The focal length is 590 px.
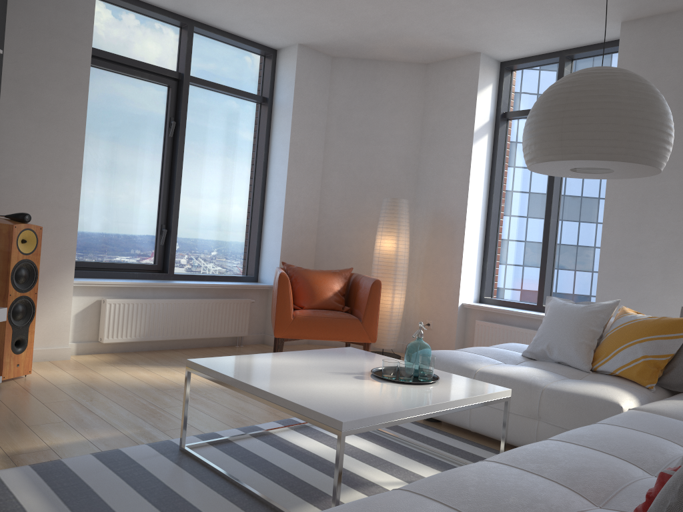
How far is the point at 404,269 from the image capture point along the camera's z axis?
18.6 feet

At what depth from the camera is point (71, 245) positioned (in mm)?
4499

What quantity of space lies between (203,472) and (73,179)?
9.25 feet

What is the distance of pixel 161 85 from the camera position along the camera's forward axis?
5380 mm

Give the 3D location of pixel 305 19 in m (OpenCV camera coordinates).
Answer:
(-0.31, -2.07, 5.17)

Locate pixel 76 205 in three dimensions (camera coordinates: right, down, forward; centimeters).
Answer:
(-202, -38, 450)

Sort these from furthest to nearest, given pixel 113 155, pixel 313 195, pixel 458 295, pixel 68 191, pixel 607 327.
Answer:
pixel 313 195 → pixel 458 295 → pixel 113 155 → pixel 68 191 → pixel 607 327

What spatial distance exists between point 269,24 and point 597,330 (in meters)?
3.82

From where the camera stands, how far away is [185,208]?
5634mm

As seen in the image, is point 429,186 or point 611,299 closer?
point 611,299

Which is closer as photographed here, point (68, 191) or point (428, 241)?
point (68, 191)

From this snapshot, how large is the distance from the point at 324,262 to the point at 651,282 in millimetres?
3046

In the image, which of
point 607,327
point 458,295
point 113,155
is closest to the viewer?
point 607,327

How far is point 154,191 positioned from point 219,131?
918 mm

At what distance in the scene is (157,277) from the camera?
5.35m

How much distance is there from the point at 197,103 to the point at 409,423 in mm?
3686

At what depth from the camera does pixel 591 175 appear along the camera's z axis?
268 cm

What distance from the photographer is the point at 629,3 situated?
434 cm

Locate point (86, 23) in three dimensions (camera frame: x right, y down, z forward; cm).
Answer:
(-192, -175, 446)

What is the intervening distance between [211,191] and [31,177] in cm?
182

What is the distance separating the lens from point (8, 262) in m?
3.69

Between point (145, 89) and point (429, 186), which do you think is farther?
point (429, 186)

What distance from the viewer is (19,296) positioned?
12.4 feet
